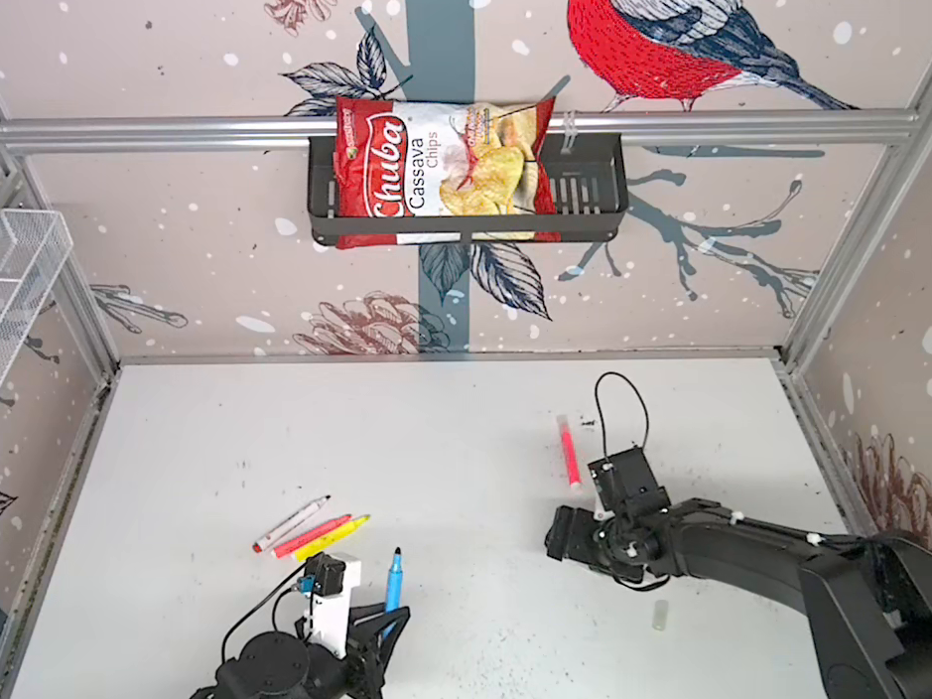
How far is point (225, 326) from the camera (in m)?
1.228
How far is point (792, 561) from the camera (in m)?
0.546
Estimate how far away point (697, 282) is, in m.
1.170
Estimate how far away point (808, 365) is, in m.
1.255
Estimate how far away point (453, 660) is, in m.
0.897
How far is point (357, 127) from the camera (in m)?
0.885
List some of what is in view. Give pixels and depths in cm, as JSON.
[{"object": "blue highlighter pen", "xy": [395, 597], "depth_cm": 74.7}, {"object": "yellow highlighter pen", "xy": [333, 538], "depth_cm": 100.0}, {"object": "pink-red highlighter pen", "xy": [568, 442], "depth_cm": 112.6}, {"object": "pink highlighter pen", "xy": [281, 552], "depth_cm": 99.6}, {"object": "black wire basket", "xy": [592, 175], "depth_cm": 96.3}, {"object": "red cassava chips bag", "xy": [396, 156], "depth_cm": 88.6}]
